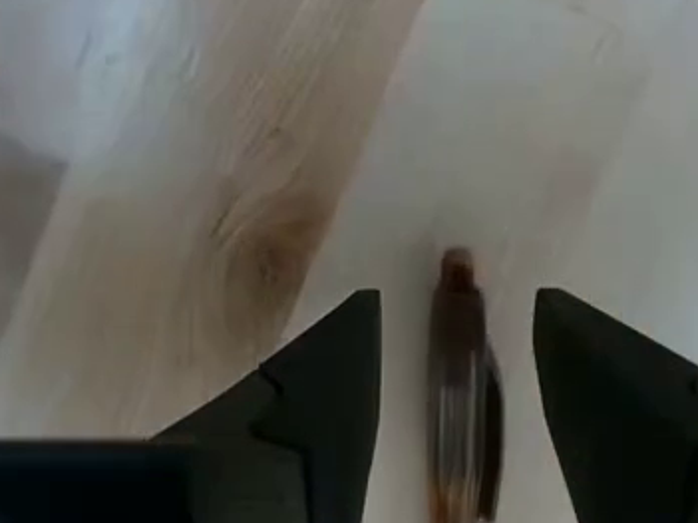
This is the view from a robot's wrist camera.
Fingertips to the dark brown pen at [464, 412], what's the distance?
The gap is 2.1 cm.

